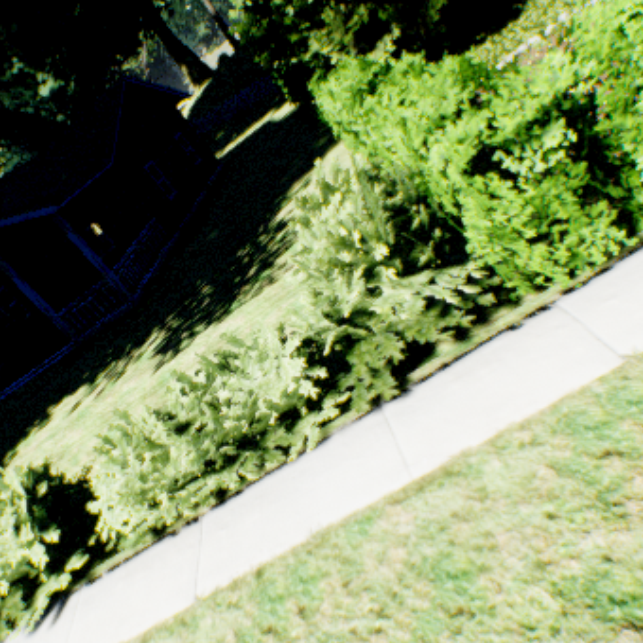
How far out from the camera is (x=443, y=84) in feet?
23.0

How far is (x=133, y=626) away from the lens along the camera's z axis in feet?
17.9

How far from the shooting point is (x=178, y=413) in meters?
6.39

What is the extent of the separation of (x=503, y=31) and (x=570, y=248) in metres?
11.1

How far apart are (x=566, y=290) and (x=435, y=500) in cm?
236

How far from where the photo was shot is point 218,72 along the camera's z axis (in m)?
59.0

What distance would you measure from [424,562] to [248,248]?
35.8 ft

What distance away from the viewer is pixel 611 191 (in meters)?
5.56

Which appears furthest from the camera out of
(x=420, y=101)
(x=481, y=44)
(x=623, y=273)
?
(x=481, y=44)

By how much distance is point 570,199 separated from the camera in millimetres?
5351

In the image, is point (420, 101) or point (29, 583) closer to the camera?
point (29, 583)

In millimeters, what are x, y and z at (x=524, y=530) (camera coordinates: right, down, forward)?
(1240, 1330, 4054)

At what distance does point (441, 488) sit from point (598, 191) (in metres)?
2.95

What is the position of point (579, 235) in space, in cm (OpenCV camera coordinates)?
(215, -73, 566)

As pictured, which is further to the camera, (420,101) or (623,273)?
(420,101)

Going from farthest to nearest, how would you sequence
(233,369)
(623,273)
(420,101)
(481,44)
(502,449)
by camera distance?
(481,44) > (420,101) > (233,369) > (623,273) > (502,449)

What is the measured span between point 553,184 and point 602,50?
1.01 m

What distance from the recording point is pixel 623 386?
455 cm

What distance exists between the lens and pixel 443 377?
5.82 meters

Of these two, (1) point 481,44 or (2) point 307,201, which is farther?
(1) point 481,44

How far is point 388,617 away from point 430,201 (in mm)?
4772

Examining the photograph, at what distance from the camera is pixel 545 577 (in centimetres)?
373

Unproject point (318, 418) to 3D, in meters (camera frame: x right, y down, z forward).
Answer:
(-0.08, 1.01, 6.27)
